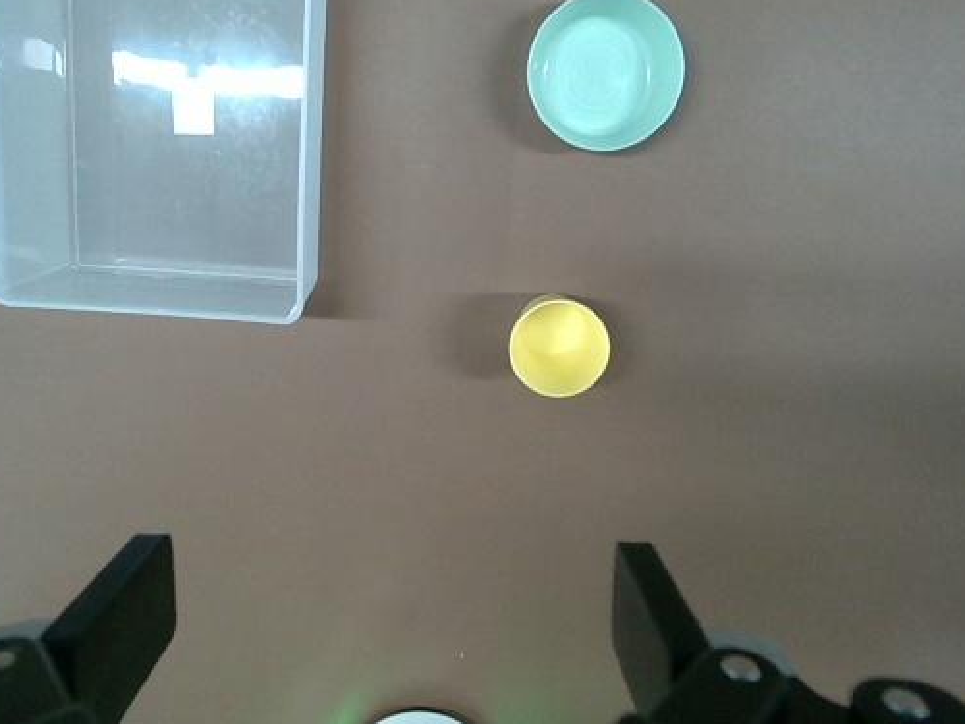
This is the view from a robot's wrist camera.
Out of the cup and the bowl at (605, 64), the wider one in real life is the bowl.
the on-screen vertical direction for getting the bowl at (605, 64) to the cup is down
